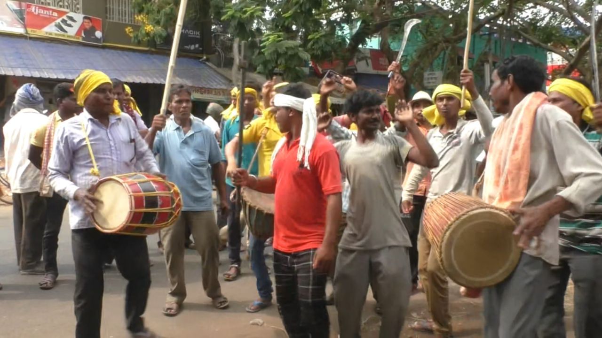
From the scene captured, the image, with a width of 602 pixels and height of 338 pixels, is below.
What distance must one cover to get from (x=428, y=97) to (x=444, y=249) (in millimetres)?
3018

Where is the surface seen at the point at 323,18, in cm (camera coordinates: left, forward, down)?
(-54, 1453, -366)

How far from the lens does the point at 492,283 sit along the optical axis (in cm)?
301

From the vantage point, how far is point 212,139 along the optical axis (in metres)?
5.41

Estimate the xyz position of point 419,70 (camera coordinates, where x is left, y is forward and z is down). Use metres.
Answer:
(-3.36, 17.00, -2.79)

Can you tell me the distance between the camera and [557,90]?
146 inches

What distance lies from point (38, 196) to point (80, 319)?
2.87 meters

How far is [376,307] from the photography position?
18.0 feet

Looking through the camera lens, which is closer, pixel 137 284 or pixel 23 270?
pixel 137 284

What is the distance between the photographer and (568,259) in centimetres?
351

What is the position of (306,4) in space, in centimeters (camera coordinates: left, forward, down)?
(-13, 1285, -352)

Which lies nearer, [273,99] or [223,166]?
[273,99]

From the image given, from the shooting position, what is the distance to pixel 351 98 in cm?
397

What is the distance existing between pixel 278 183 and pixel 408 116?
3.07ft

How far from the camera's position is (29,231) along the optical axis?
20.9 feet

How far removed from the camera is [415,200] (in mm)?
5652

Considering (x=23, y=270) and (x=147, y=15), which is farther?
(x=147, y=15)

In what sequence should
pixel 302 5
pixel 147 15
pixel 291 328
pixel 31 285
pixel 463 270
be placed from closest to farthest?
pixel 463 270, pixel 291 328, pixel 31 285, pixel 302 5, pixel 147 15

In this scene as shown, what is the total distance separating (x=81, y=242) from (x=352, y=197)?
1811mm

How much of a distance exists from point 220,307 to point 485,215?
3159mm

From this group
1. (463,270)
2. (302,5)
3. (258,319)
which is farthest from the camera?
(302,5)

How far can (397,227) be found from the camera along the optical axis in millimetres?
3873

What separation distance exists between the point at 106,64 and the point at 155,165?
1344 cm
